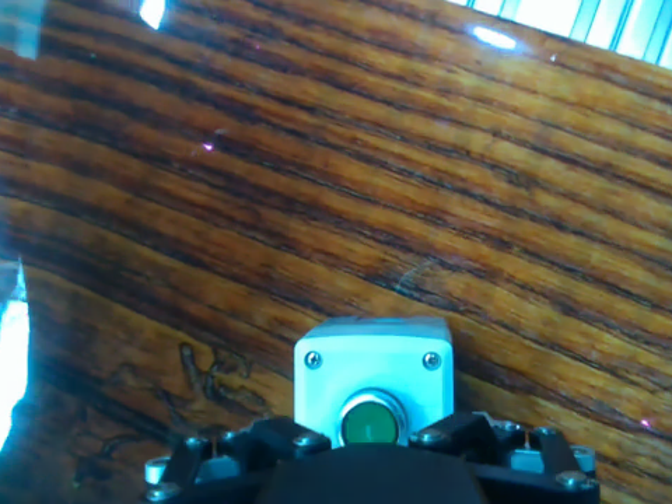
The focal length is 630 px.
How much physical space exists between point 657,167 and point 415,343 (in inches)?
7.11

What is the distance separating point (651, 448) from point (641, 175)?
142mm

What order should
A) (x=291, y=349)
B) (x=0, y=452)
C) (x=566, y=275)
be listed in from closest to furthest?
(x=566, y=275)
(x=291, y=349)
(x=0, y=452)

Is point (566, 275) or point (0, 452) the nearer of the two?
point (566, 275)

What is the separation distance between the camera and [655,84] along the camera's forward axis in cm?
32.0

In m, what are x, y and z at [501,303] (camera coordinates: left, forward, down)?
(-0.089, 0.334, 0.027)

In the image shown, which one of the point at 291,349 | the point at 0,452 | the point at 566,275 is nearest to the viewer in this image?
the point at 566,275

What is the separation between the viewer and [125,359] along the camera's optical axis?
0.368m

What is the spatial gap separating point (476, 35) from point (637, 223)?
131 millimetres

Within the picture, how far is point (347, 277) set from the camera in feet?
1.140

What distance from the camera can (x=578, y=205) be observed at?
32.7 cm

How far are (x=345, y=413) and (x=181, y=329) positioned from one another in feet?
0.531

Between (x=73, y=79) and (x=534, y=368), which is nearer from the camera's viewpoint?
(x=534, y=368)

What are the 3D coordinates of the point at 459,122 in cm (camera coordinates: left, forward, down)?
(-6.7, 33.7, -7.0)

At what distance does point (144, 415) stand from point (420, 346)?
7.89 inches

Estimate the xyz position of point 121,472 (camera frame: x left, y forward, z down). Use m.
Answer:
(0.121, 0.370, 0.124)

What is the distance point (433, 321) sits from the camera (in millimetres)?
335

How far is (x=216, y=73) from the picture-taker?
14.11 inches

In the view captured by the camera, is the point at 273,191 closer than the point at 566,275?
No

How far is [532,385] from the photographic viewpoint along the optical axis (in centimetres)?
33.1

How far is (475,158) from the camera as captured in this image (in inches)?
13.20

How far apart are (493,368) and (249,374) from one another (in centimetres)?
13.4

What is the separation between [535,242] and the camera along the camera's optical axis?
1.084 feet
